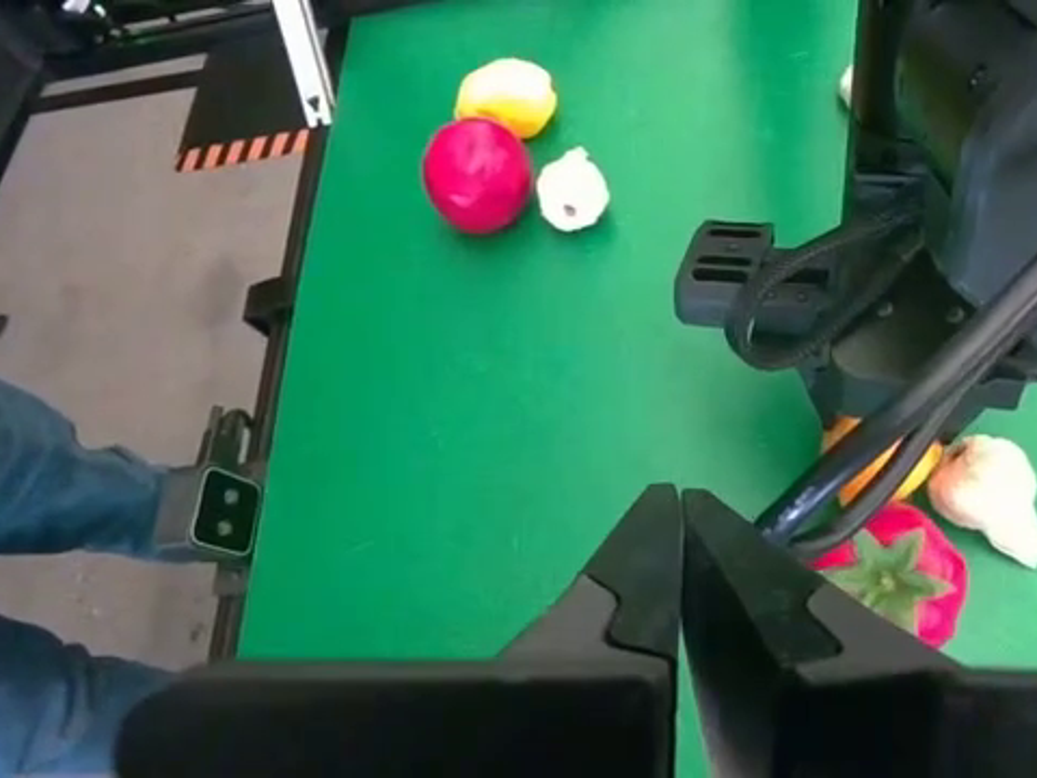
The arm nudges the garlic bulb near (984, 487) directly toward the red fruit near (478, 171). In which image direction does the garlic bulb move, left or right?
=> Left
Does nudging the garlic bulb on its right side, as the camera sees it, move it closer or farther, relative to the red fruit near (478, 171)?
=> Closer
